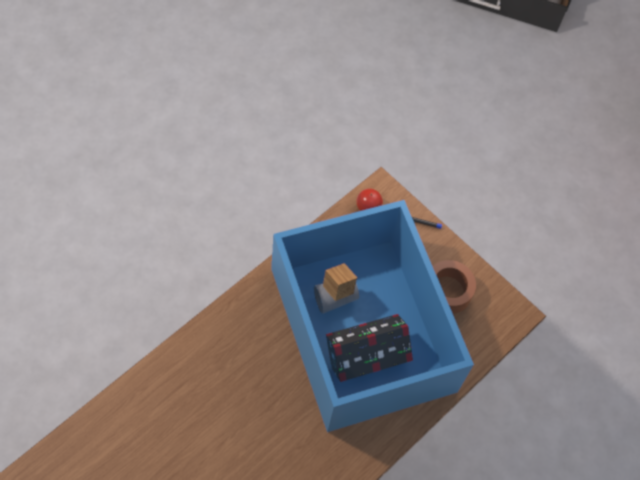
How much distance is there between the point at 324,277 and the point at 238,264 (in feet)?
3.110

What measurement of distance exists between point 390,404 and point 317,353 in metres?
0.203

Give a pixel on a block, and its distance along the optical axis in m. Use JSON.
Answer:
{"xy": [339, 282], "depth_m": 2.129}

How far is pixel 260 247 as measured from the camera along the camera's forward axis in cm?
310.9

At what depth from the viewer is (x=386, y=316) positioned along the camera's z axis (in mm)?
2228

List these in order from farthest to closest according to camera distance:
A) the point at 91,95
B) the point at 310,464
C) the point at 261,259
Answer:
the point at 91,95
the point at 261,259
the point at 310,464

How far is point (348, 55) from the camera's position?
3.484 metres

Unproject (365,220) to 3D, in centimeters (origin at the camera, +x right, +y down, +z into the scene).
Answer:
(9.9, -4.3, 217.3)

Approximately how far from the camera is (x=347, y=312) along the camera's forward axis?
2.226 metres

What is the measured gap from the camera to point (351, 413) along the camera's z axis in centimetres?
203.1

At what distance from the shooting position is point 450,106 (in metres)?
3.412

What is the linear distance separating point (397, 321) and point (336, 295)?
0.142 meters

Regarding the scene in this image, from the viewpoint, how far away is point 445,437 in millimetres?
2866

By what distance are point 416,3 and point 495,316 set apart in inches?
67.45

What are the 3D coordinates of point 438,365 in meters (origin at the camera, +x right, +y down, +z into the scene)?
(0.260, 0.275, 2.182)

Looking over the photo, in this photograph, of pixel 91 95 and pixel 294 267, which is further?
pixel 91 95

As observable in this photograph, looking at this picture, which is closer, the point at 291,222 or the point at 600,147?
the point at 291,222

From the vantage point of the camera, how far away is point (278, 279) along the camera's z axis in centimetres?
220.5
